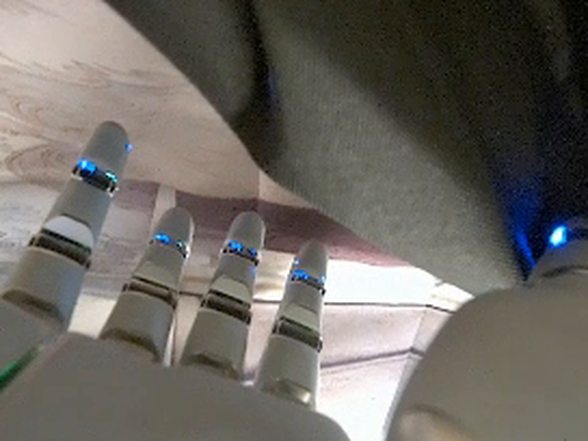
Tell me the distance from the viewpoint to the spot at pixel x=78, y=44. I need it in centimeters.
Depth: 32.5 cm.
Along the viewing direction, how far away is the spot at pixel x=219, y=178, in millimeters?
Approximately 348 mm.
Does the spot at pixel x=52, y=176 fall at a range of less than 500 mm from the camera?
Yes.
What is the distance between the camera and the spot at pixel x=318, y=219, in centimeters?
It's about 36.2 cm away.
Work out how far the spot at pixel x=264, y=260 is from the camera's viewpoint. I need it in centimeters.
About 33.8 cm.
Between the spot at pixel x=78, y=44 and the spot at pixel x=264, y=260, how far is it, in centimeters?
Estimated: 18.5 cm.
